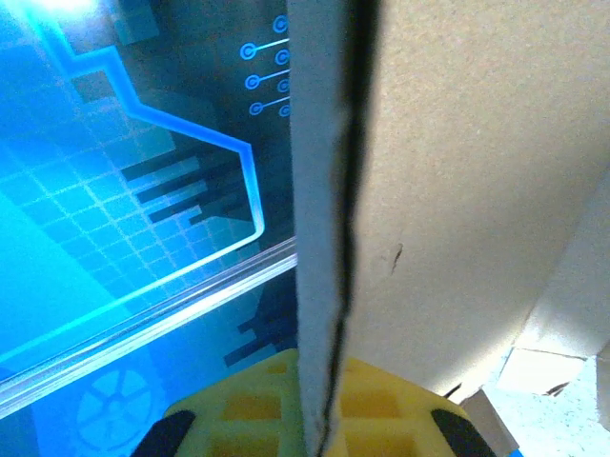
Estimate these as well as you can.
In this picture, how far from the camera is the spot at (193, 385) (mm)? Reply in plain English.
The depth is 612mm.
In this picture, how far from the camera is the spot at (193, 124) (mm)? Reply in plain English.
The depth is 419mm.
In this picture, how far from the camera is the spot at (111, 196) (mm)? Reply in plain English.
The depth is 435mm.
In this picture, how far from the camera is the spot at (184, 167) (mm)? Reply in plain English.
The depth is 458mm.
In this picture, how far from the camera is the spot at (64, 196) (mm)? Reply in plain English.
The depth is 403mm.
In this picture, how far from the camera is the spot at (167, 382) (mm)? Reply in plain English.
The depth is 615mm.
From this vantage point, how far off is the spot at (196, 132) (mm)? Reply in plain English.
That's 430mm.
Please estimate how far the spot at (111, 196) lies from the spot at (196, 132). I need it in mm. Reply in plain English.
125mm
